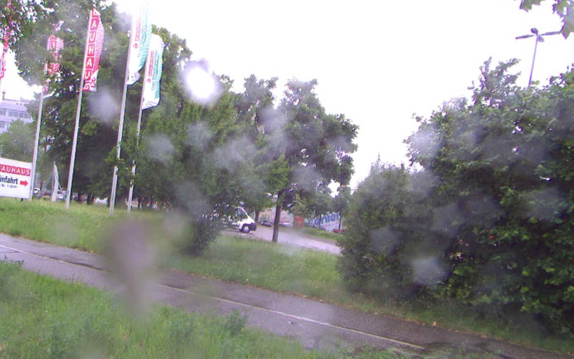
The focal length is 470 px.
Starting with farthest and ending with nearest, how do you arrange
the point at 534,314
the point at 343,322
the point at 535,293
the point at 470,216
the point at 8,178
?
the point at 8,178 → the point at 470,216 → the point at 534,314 → the point at 535,293 → the point at 343,322

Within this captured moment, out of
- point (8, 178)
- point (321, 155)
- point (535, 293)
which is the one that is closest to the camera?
point (535, 293)

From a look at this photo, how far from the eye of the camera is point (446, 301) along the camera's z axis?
10120 mm

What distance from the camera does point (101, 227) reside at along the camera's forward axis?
1637 centimetres

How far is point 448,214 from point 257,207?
17.1 ft

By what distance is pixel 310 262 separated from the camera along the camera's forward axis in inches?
540

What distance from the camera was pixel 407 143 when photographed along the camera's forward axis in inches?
424

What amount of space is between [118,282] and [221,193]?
5.13m

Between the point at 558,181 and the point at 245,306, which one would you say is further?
the point at 558,181

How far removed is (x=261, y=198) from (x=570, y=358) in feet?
24.2

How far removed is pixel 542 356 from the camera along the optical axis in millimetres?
7319

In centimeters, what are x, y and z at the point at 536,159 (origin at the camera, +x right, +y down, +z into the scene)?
(438, -30, 908)

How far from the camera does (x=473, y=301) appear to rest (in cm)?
1068

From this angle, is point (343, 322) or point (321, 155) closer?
point (343, 322)

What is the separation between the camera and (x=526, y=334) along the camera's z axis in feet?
27.6

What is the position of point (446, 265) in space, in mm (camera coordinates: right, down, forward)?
(3027, 1626, 9437)

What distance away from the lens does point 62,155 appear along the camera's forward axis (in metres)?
48.3

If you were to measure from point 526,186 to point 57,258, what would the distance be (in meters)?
10.1

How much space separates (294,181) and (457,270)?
9.11 m

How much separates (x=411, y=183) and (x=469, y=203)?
1125mm

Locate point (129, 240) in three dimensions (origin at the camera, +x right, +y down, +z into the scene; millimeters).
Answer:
(-5242, 1935, 15069)

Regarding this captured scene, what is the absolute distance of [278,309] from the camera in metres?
7.94

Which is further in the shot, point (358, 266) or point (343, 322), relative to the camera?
point (358, 266)
